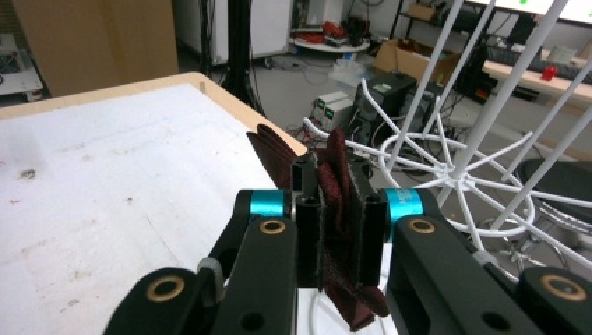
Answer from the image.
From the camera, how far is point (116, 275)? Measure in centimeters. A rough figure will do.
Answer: Approx. 33 centimeters.
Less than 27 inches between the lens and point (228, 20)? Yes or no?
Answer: No.
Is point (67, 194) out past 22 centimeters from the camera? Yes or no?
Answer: Yes.
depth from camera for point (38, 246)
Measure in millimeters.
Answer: Approx. 347 millimeters.
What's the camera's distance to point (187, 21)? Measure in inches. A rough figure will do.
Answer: Approx. 90 inches.
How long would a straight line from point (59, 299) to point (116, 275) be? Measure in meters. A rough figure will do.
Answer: Approx. 0.05 meters.
